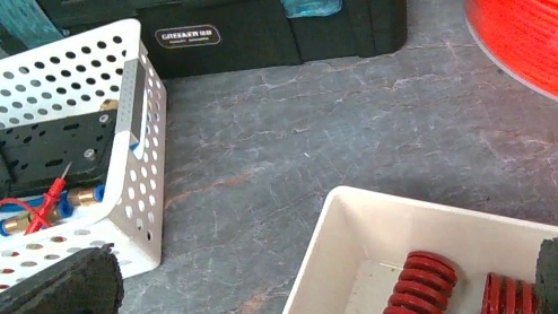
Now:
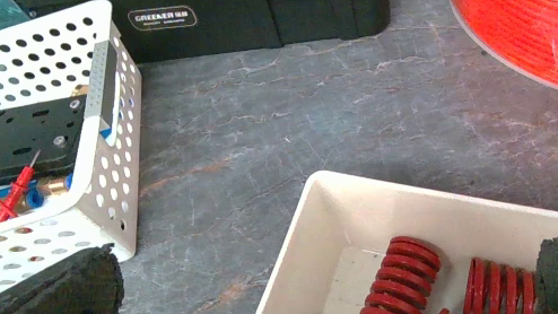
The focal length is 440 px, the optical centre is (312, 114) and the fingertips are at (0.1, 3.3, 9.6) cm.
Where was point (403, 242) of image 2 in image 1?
[421, 256]
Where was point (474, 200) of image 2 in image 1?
[490, 216]
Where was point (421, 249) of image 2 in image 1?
[438, 263]
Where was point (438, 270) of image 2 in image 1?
[455, 285]
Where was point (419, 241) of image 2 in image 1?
[436, 255]
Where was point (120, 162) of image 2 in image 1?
[147, 174]
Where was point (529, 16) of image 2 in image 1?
[544, 36]
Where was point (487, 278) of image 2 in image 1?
[503, 293]
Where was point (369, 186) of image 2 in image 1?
[387, 202]
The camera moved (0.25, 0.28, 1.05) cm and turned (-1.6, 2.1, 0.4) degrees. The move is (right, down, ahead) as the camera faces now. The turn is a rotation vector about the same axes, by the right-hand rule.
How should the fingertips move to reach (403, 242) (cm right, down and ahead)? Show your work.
Same point in image 1: (421, 256)
Lens distortion: small
Without the rotation = (421, 256) rotated by (1.6, -2.1, -0.4) degrees = (404, 241)
Shift in x = 404 − 403 = 1 px, too small to triangulate
Depth ≈ 23.3 cm
Right of the camera = (x − centre x) × depth / focal length = (403 − 312) × 23.3 / 440 = 4.8 cm
Down from the camera = (y − centre y) × depth / focal length = (242 − 114) × 23.3 / 440 = 6.8 cm
From the fingertips = (right, down, depth) − fingertips = (4.8, 6.8, 23.3) − (0.1, 3.3, 9.6) = (4.7, 3.5, 13.7) cm
Between the fingers? no
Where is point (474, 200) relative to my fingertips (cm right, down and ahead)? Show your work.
Same point in image 1: (490, 216)
Lens distortion: small
Without the rotation = (490, 216) rotated by (1.6, -2.1, -0.4) degrees = (471, 201)
Shift in x = 471 − 474 = -3 px, too small to triangulate
Depth ≈ 19.7 cm
Right of the camera = (x − centre x) × depth / focal length = (474 − 312) × 19.7 / 440 = 7.3 cm
Down from the camera = (y − centre y) × depth / focal length = (200 − 114) × 19.7 / 440 = 3.9 cm
From the fingertips = (right, down, depth) − fingertips = (7.3, 3.9, 19.7) − (0.1, 3.3, 9.6) = (7.2, 0.6, 10.1) cm
Between the fingers? no
